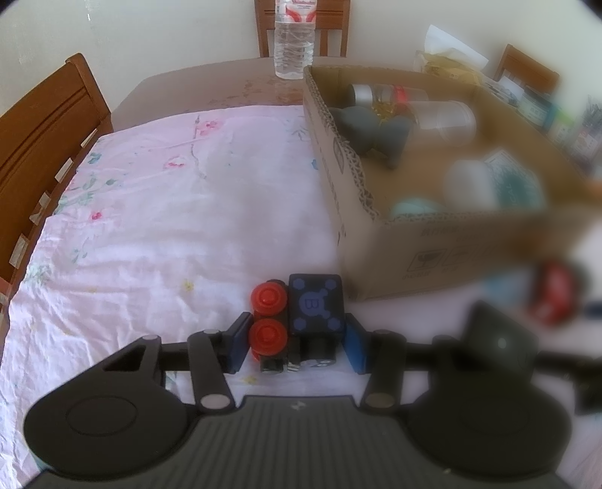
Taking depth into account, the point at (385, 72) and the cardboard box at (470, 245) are 248 mm apart.
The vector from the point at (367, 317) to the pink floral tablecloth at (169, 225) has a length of 160 mm.
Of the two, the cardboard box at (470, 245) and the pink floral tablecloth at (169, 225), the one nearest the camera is the cardboard box.
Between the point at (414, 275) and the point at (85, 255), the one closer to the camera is the point at (414, 275).
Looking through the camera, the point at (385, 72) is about 268 mm away.
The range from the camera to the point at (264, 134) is 281 mm.
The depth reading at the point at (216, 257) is 186 mm.
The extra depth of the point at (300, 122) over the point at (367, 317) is 133 mm.
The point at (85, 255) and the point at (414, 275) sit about 248 mm from each other.
